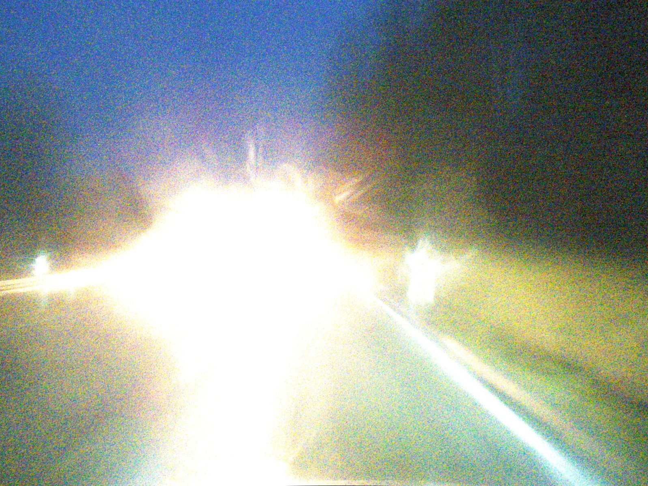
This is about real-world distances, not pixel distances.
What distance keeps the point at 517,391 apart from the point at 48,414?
178 inches

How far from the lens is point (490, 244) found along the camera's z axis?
2301 cm

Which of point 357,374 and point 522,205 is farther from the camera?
point 522,205

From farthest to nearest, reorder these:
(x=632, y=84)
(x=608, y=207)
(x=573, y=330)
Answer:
(x=608, y=207) → (x=632, y=84) → (x=573, y=330)

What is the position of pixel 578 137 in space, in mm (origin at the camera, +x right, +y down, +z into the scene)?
(6280, -2488, 15976)

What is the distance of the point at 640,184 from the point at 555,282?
8.45 ft

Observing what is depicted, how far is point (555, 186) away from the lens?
57.4 ft

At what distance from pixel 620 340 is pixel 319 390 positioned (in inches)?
156

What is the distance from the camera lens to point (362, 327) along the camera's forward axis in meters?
11.7

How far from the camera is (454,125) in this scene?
2988 centimetres

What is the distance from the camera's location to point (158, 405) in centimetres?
630

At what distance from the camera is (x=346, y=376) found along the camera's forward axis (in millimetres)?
7574

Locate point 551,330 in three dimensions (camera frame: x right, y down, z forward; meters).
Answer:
(3.51, 1.28, 10.01)

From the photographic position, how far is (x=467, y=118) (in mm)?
30905

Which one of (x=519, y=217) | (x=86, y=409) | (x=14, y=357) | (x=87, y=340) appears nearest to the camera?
(x=86, y=409)

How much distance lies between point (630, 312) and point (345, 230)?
1480cm

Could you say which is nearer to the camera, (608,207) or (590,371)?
(590,371)

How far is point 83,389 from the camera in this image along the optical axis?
269 inches

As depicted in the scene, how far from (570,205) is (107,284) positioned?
16.3 metres

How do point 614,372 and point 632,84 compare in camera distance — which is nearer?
point 614,372

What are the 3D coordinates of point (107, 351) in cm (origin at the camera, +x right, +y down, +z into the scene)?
(-296, 142, 905)

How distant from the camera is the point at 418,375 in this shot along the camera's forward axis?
24.7 ft

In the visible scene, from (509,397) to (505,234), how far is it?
16.3m
